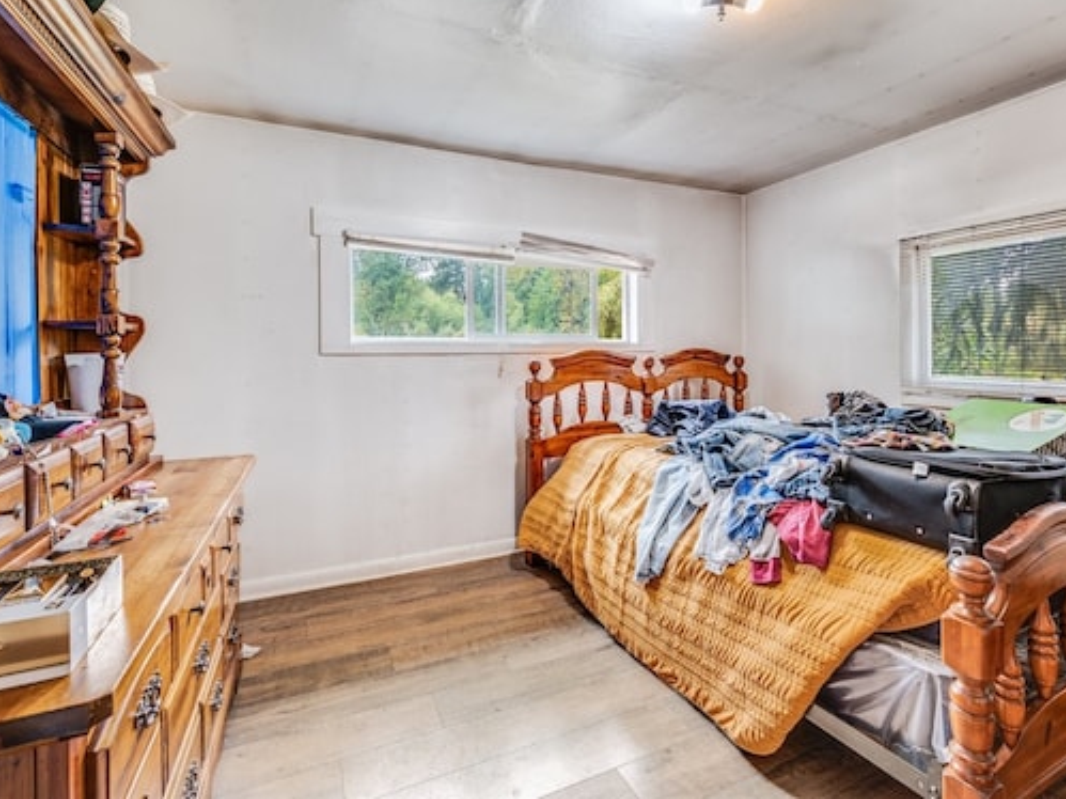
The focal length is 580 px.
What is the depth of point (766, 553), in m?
1.791
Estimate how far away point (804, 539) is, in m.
1.732
